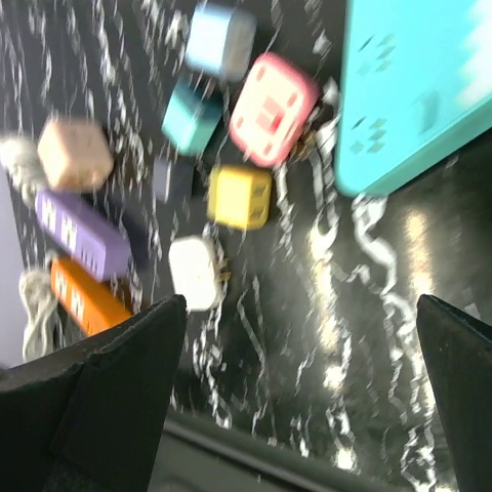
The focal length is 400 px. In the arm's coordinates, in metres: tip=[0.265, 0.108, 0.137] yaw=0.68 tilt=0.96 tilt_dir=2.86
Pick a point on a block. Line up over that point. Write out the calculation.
Block: pixel (277, 99)
Going straight down, the gripper lands at: (431, 259)
Error right in the image ≈ -0.106 m
Error up in the image ≈ 0.106 m
Image right, in the arm's axes = (cos(yaw), sin(yaw)) = (cos(0.68), sin(0.68)) = (0.778, 0.629)
Image up, in the arm's axes = (-sin(yaw), cos(yaw)) = (-0.629, 0.778)
Move = error right × image right + error up × image up = -0.106 × (0.778, 0.629) + 0.106 × (-0.629, 0.778) = (-0.149, 0.016) m
Target = tip + move = (0.265, 0.108) + (-0.149, 0.016) = (0.116, 0.124) m
Distance to move = √((-0.149)² + 0.016²) = 0.150 m
Lined up before the move (within 0.02 m)? 0.150 ≥ 0.02, so no
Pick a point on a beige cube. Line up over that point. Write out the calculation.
Beige cube: pixel (72, 148)
Going straight down, the gripper lands at: (431, 259)
Error right in the image ≈ -0.381 m
Error up in the image ≈ 0.093 m
Image right, in the arm's axes = (cos(yaw), sin(yaw)) = (cos(0.68), sin(0.68)) = (0.778, 0.629)
Image up, in the arm's axes = (-sin(yaw), cos(yaw)) = (-0.629, 0.778)
Move = error right × image right + error up × image up = -0.381 × (0.778, 0.629) + 0.093 × (-0.629, 0.778) = (-0.355, -0.167) m
Target = tip + move = (0.265, 0.108) + (-0.355, -0.167) = (-0.090, -0.059) m
Distance to move = √((-0.355)² + (-0.167)²) = 0.392 m
Lined up before the move (within 0.02 m)? 0.392 ≥ 0.02, so no
